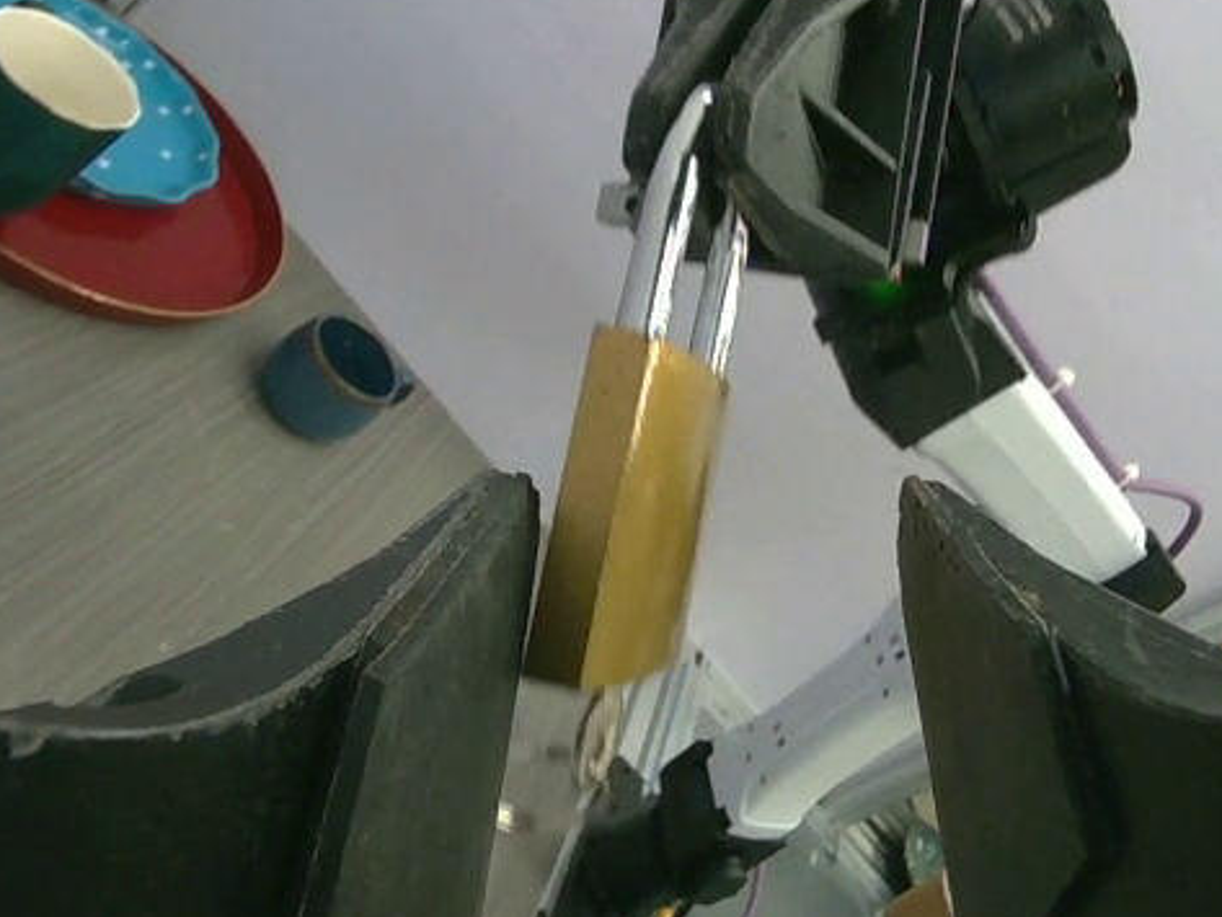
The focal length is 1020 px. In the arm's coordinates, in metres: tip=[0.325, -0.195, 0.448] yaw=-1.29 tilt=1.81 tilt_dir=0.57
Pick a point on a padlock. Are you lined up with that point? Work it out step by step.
Padlock: at (618, 566)
Going straight down, the gripper lands at: (696, 497)
Error right in the image ~ -0.005 m
Error up in the image ~ -0.015 m
Image right, in the arm's axes = (cos(yaw), sin(yaw)) = (cos(-1.29), sin(-1.29)) = (0.277, -0.961)
Image up, in the arm's axes = (-sin(yaw), cos(yaw)) = (0.961, 0.277)
Move = error right * image right + error up * image up = -0.005 * (0.277, -0.961) + (-0.015) * (0.961, 0.277) = (-0.016, 0.001) m
Target = tip + move = (0.325, -0.195) + (-0.016, 0.001) = (0.309, -0.194) m
Distance to move = sqrt((-0.016)**2 + 0.001**2) = 0.016 m
Lined up (within 0.02 m)? 0.016 < 0.02, so yes
